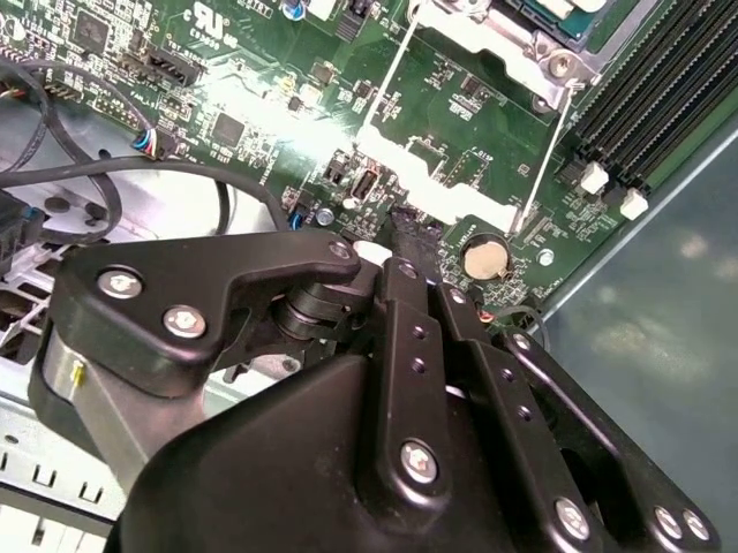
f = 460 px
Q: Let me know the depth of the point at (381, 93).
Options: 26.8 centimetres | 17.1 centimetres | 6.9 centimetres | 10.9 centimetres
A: 17.1 centimetres
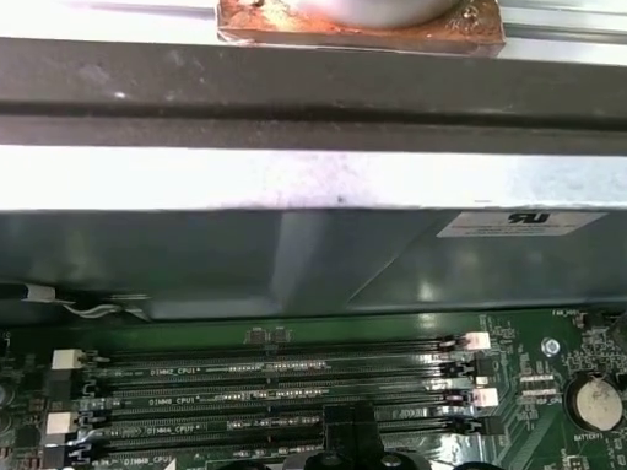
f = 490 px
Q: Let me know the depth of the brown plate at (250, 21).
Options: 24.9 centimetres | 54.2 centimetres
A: 24.9 centimetres
